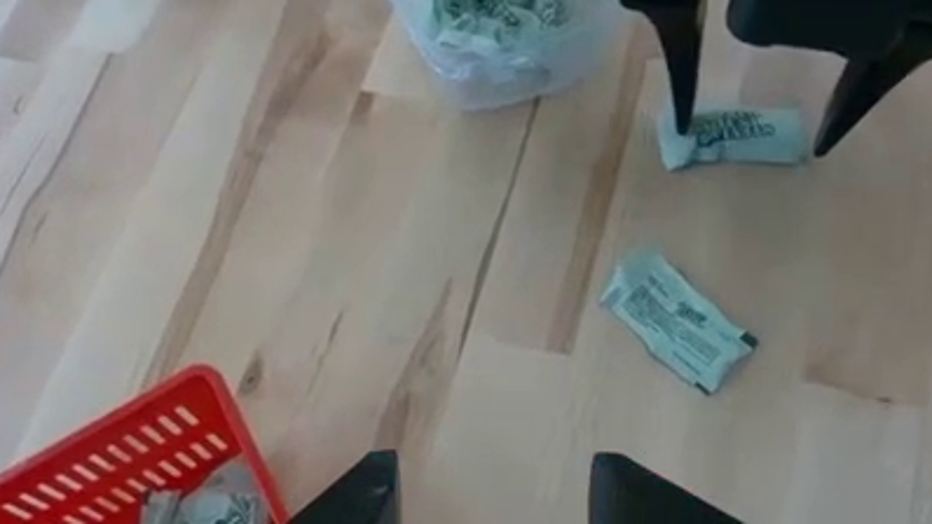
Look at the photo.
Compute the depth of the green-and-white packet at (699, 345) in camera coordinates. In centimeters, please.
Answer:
Depth: 30 cm.
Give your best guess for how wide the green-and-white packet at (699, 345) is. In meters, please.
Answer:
Something like 0.03 m.
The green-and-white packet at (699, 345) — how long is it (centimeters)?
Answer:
It comes to about 6 cm.
